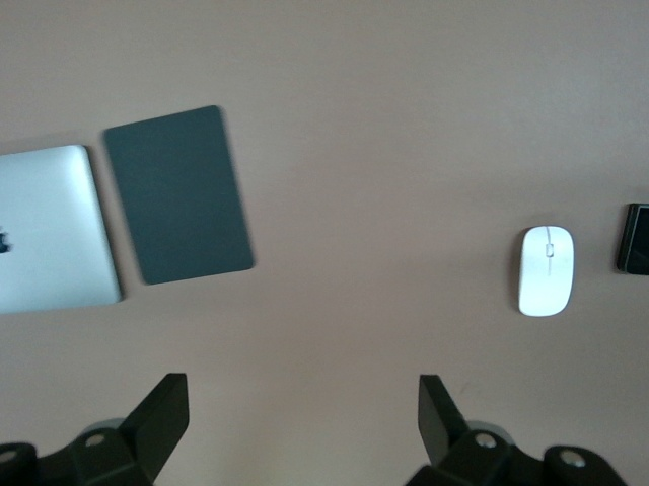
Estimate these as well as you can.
Input: Which vertical edge of the frame is not the closest one to the laptop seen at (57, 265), left or right?
A. left B. right
Output: B
Input: If the laptop were pushed toward the right edge of the photo, would it get horizontally farther from the mouse?
A. yes B. no
Output: B
Input: Would a gripper starting at the left edge of the image have less or more risk of hitting the mouse than one at the right edge?
A. less B. more
Output: A
